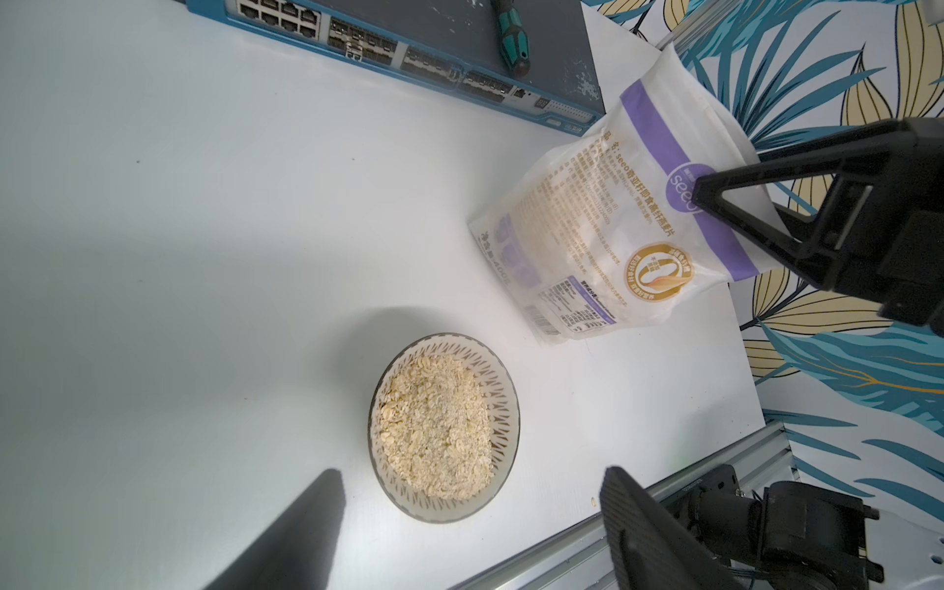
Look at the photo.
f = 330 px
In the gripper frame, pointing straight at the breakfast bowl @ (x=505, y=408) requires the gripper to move down.
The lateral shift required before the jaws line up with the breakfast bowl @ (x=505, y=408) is 3 cm to the right.
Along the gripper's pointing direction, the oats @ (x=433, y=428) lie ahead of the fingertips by 10 cm.
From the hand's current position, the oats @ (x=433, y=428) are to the left.
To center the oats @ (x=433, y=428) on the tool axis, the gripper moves 3 cm to the left and 9 cm down.
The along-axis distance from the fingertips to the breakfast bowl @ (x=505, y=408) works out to 13 cm.
